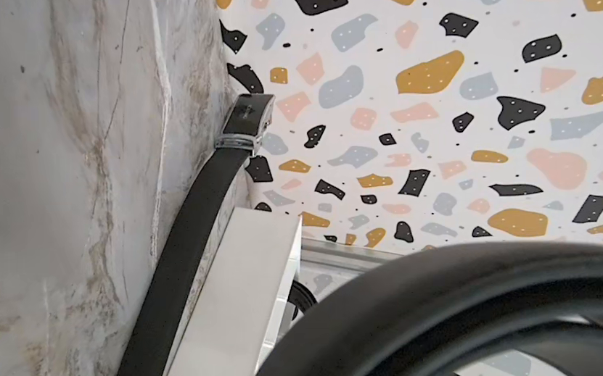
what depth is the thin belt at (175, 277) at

14.0 in

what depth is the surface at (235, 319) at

18.1 in

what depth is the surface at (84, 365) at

10.5 in

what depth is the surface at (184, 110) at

14.7 in

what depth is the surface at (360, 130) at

23.5 in

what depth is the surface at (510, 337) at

3.5 in

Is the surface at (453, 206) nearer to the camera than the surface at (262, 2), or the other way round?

the surface at (262, 2)

